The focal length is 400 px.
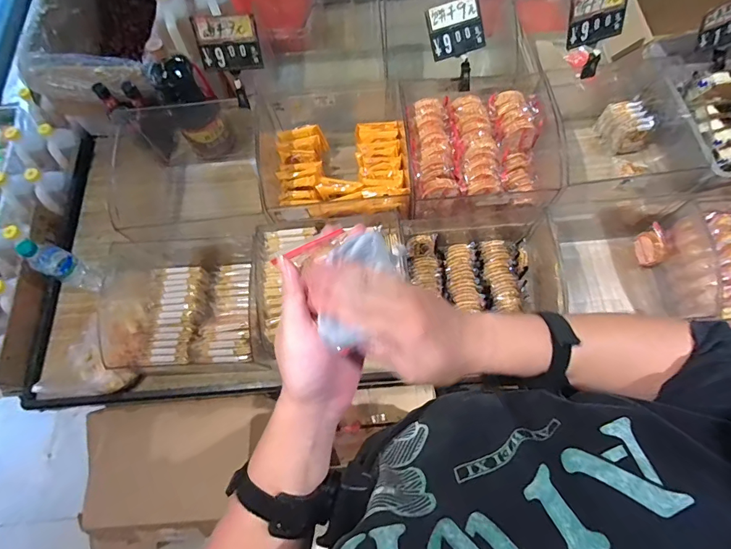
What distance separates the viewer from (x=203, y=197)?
3.149 ft

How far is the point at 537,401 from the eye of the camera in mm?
385

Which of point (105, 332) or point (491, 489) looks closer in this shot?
point (491, 489)

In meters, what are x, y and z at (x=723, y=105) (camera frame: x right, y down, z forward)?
(0.768, -0.362, 0.812)

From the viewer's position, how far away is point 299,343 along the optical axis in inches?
12.77

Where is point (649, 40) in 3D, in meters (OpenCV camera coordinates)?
(0.645, -0.530, 0.863)

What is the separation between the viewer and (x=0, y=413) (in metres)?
1.67

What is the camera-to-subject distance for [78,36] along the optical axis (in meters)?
1.15

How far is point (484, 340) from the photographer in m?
0.37

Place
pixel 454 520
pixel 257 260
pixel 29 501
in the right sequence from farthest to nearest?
pixel 29 501, pixel 257 260, pixel 454 520

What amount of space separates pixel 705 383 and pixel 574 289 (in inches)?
24.73

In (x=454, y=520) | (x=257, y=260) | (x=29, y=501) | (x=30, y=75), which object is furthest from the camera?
(x=29, y=501)

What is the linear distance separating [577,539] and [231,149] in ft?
3.37

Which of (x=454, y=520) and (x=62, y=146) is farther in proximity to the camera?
(x=62, y=146)

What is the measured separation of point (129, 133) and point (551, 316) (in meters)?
0.96

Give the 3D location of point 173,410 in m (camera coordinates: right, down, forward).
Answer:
(-0.476, 0.335, 1.028)

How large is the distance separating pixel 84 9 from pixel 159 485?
130.4 centimetres

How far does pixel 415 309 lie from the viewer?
34.2cm

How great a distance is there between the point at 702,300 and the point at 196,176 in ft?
3.83

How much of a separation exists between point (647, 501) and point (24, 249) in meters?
1.05

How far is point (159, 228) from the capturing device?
36.20 inches

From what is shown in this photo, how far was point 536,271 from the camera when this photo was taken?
2.846 ft

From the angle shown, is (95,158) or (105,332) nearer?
(105,332)
